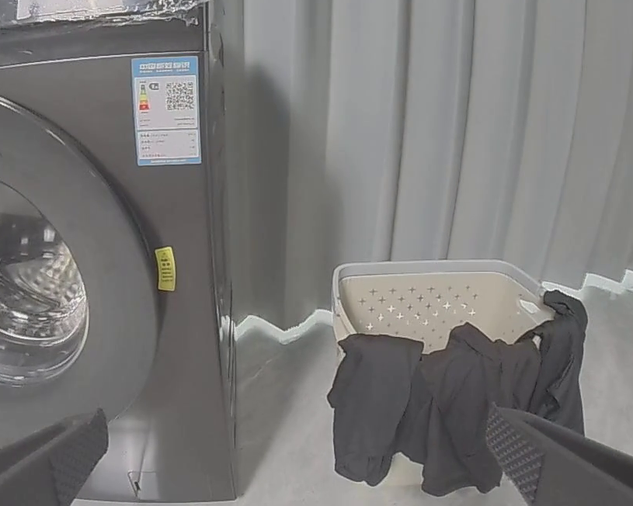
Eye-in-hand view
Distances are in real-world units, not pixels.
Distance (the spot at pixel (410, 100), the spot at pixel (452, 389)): 29.8 inches
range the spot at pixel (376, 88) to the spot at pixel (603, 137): 32.7 inches
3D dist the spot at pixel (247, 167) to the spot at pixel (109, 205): 26.1 inches
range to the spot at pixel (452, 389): 21.9 inches
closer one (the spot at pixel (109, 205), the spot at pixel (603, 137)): the spot at pixel (109, 205)
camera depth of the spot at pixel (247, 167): 39.5 inches
